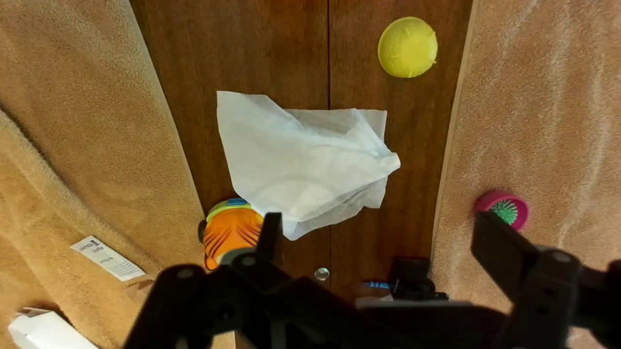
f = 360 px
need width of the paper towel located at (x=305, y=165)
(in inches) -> About 7.5 inches.
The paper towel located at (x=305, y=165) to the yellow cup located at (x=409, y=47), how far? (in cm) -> The distance is about 16.6 centimeters.
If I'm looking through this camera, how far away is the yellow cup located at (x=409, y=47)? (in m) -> The depth is 0.341 meters.
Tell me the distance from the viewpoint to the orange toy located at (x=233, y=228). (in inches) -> 15.8 inches, roughly.
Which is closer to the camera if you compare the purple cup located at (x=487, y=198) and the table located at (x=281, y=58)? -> The table, it seems.
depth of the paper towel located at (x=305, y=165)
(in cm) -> About 41.4 centimeters.
